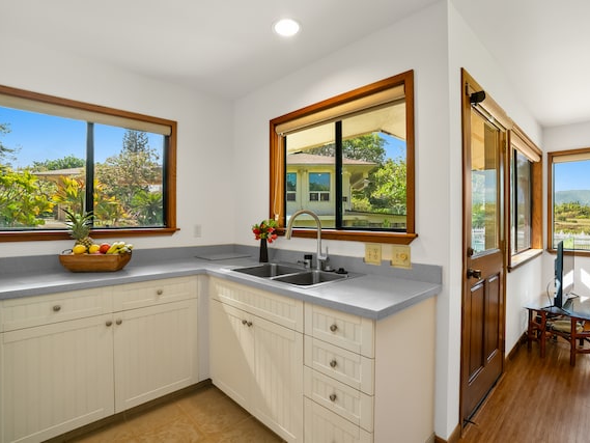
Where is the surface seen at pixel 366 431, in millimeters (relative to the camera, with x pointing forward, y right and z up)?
(1336, 303, -883)

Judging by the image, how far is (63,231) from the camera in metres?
2.31

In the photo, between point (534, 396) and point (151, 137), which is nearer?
point (534, 396)

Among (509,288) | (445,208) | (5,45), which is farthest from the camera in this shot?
(509,288)

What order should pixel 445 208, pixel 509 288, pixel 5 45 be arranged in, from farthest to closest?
1. pixel 509 288
2. pixel 5 45
3. pixel 445 208

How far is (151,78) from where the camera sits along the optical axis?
272cm

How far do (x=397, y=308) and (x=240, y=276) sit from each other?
41.2 inches

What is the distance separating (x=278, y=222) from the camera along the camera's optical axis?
2.77 metres

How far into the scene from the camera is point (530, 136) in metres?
3.54

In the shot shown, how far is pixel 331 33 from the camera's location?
6.67 ft

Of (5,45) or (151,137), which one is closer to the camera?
(5,45)

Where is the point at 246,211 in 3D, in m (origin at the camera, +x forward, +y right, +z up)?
(3.10, -0.47, 0.10)

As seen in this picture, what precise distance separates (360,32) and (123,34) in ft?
5.00

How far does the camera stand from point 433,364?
68.5 inches

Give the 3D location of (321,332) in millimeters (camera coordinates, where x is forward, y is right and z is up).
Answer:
(1528, 131, -533)

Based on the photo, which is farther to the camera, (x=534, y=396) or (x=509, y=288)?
(x=509, y=288)

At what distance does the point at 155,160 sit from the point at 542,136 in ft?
15.8

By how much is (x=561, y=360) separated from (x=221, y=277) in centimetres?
319

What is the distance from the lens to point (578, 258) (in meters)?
4.01

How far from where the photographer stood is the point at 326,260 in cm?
225

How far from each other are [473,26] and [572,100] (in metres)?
2.17

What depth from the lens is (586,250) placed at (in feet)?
13.1

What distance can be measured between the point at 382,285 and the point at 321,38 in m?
1.63
